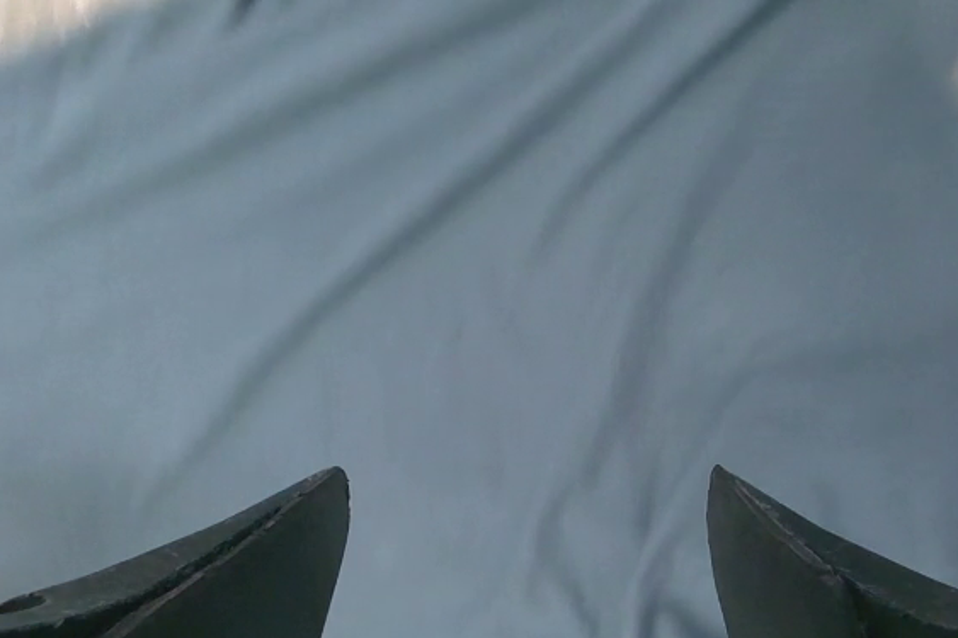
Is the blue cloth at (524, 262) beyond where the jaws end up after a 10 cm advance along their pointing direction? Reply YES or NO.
YES

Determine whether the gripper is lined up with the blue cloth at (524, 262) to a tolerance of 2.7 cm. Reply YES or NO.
NO

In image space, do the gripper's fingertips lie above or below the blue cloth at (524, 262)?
below

